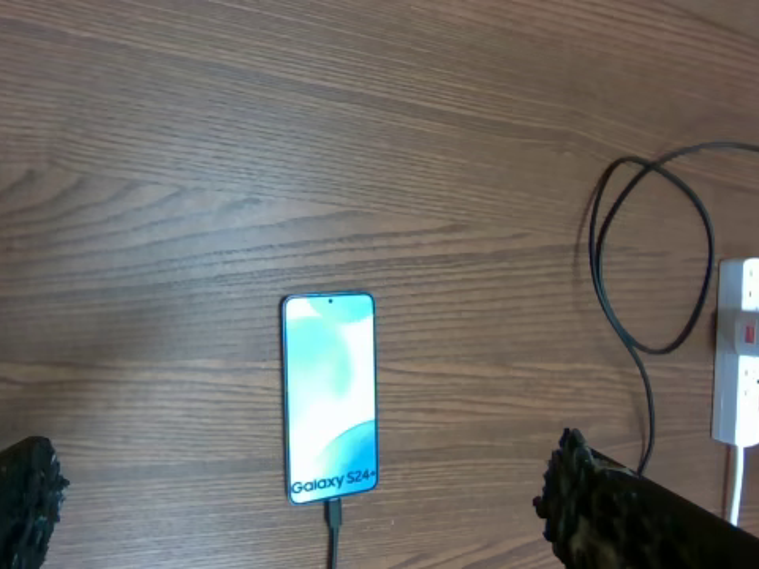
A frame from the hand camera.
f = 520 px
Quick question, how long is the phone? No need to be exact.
Roughly 16 cm.
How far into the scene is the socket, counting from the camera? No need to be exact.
Roughly 56 cm.
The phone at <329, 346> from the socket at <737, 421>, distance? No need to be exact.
Roughly 50 cm.
